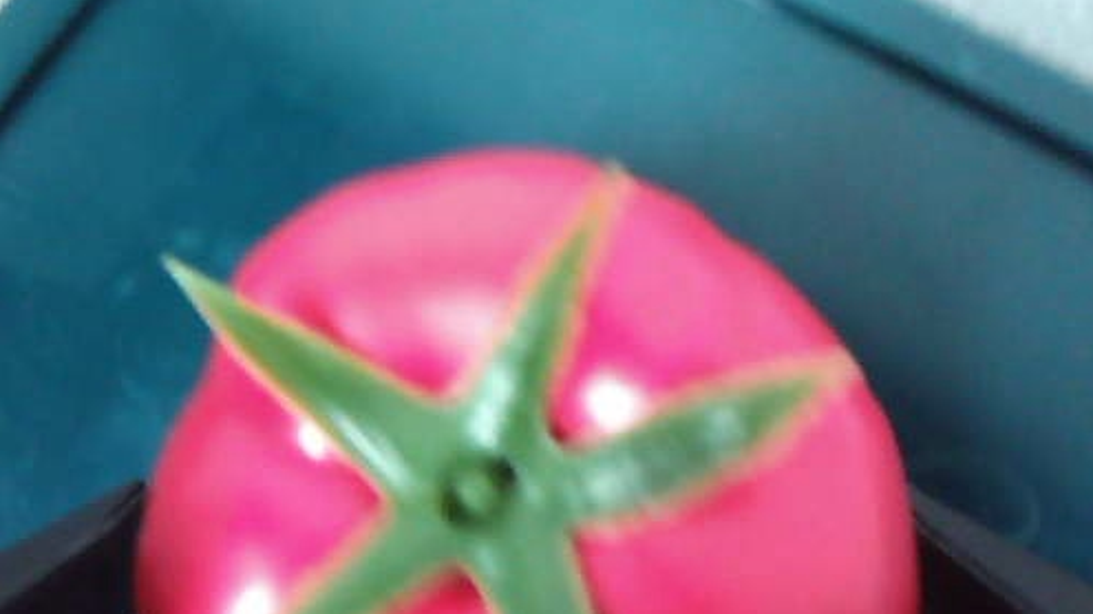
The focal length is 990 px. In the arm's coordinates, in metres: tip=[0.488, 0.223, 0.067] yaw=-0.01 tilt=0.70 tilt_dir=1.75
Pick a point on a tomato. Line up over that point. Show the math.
Tomato: at (528, 515)
Spot straight below the gripper: (517, 510)
Offset right in the picture: about 0.007 m
Offset up in the picture: about -0.004 m
Picture right, in the arm's axes = (cos(yaw), sin(yaw)) = (cos(-0.01), sin(-0.01)) = (1.000, -0.010)
Picture up, in the arm's axes = (-sin(yaw), cos(yaw)) = (0.010, 1.000)
Move = offset right * picture right + offset up * picture up = 0.007 * (1.000, -0.010) + (-0.004) * (0.010, 1.000) = (0.007, -0.004) m
Target = tip + move = (0.488, 0.223) + (0.007, -0.004) = (0.495, 0.219) m
Length of the move = sqrt(0.007^2 + (-0.004)^2) = 0.008 m
Lined up to begin with (within 0.02 m)? 0.008 < 0.02, so yes
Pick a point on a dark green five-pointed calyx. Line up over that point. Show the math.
Dark green five-pointed calyx: at (489, 500)
Spot straight below the gripper: (517, 510)
Offset right in the picture: about 0.003 m
Offset up in the picture: about -0.003 m
Picture right, in the arm's axes = (cos(yaw), sin(yaw)) = (cos(-0.01), sin(-0.01)) = (1.000, -0.010)
Picture up, in the arm's axes = (-sin(yaw), cos(yaw)) = (0.010, 1.000)
Move = offset right * picture right + offset up * picture up = 0.003 * (1.000, -0.010) + (-0.003) * (0.010, 1.000) = (0.003, -0.003) m
Target = tip + move = (0.488, 0.223) + (0.003, -0.003) = (0.491, 0.220) m
Length of the move = sqrt(0.003^2 + (-0.003)^2) = 0.004 m
Lined up to begin with (within 0.02 m)? 0.004 < 0.02, so yes
